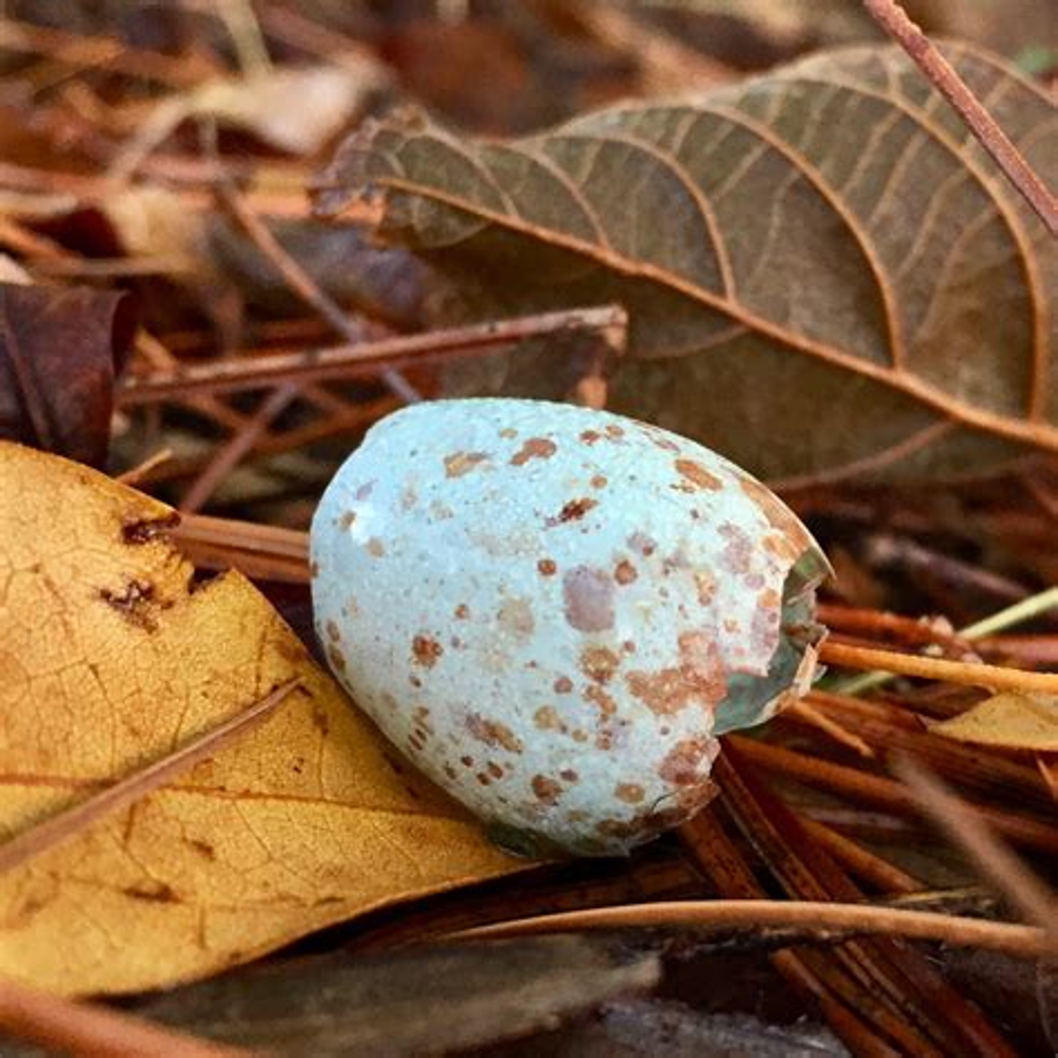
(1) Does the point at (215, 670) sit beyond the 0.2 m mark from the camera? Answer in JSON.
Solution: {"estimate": false}
